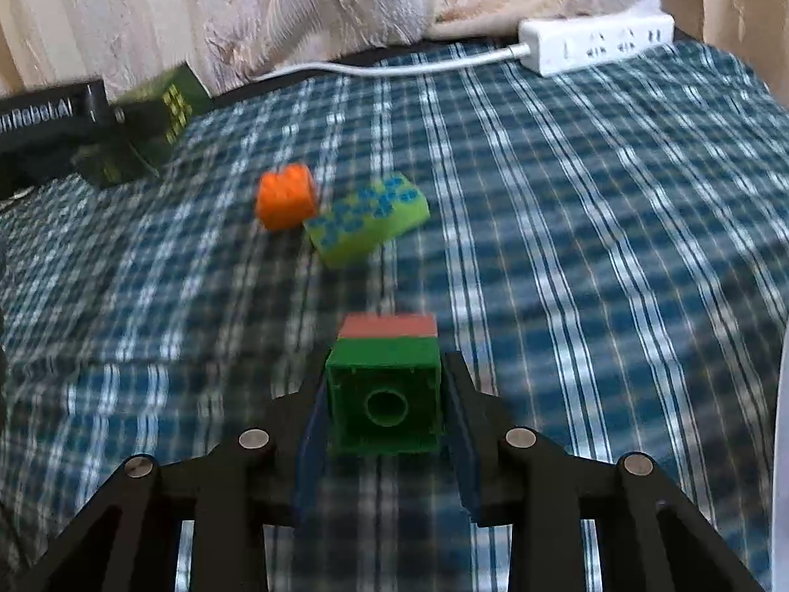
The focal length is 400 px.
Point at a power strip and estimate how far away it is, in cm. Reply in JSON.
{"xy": [594, 40], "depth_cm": 27.6}
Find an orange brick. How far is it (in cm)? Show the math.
Pixel: (285, 200)
Edge pixels: (255, 208), (315, 187)
Size in pixels = sqrt((315 - 255)^2 + (208 - 187)^2) = 64 px
Actual size ≈ 3.7 cm
Distance from the camera = focal length * actual size / size in pixels = 400 * 3.7 / 64 = 23.1 cm
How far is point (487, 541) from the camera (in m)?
0.10
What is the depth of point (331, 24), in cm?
35.5
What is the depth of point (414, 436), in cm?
11.1
